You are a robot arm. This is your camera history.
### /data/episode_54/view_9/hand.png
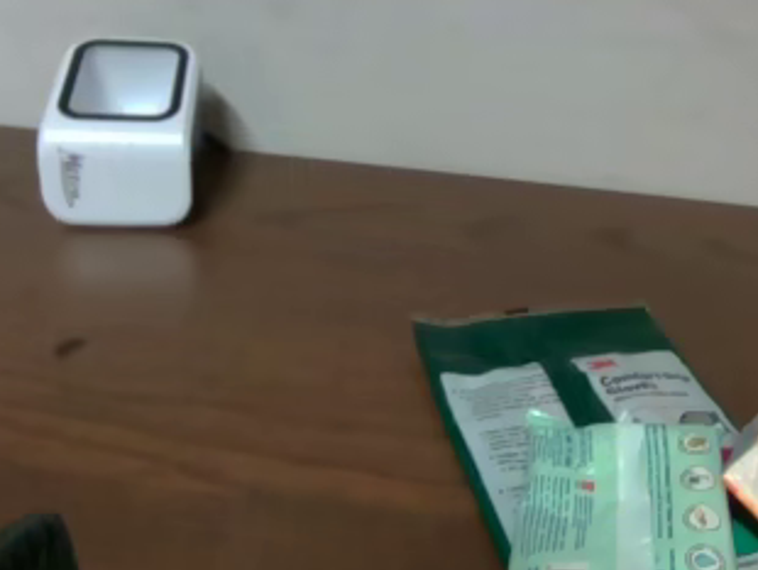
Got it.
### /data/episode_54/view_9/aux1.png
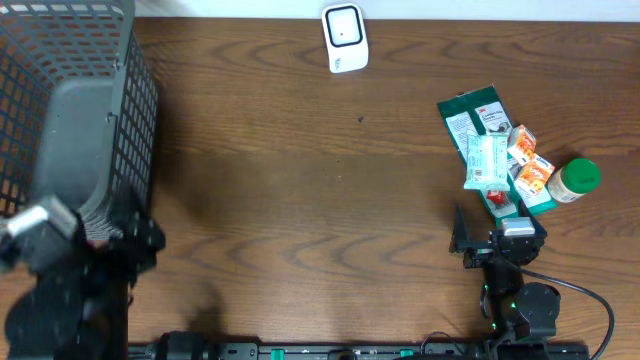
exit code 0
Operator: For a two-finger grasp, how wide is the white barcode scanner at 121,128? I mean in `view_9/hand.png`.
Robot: 8.9 centimetres
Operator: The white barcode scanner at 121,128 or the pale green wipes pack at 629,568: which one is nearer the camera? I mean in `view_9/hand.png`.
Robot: the pale green wipes pack
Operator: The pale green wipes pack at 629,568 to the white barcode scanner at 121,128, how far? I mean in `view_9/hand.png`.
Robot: 38.3 centimetres
